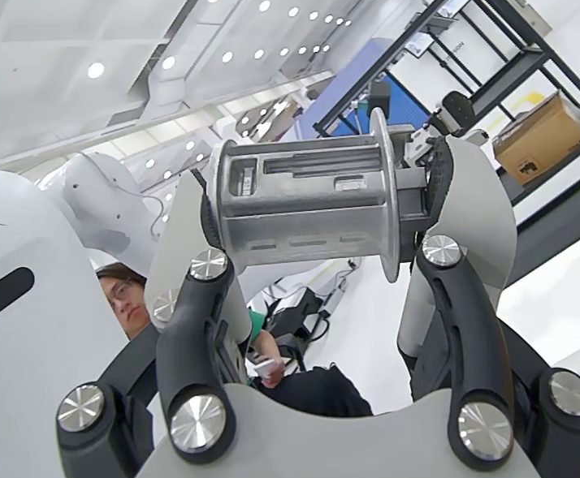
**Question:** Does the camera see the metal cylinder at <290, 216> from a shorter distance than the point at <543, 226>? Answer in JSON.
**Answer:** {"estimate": true}

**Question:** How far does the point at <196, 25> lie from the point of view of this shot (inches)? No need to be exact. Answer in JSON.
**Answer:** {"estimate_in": 173}

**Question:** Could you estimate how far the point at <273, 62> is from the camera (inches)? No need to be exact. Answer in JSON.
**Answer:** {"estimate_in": 202}

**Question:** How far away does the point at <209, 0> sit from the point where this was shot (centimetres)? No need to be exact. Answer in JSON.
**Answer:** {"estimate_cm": 422}

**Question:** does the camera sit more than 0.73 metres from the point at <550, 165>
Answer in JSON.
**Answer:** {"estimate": true}

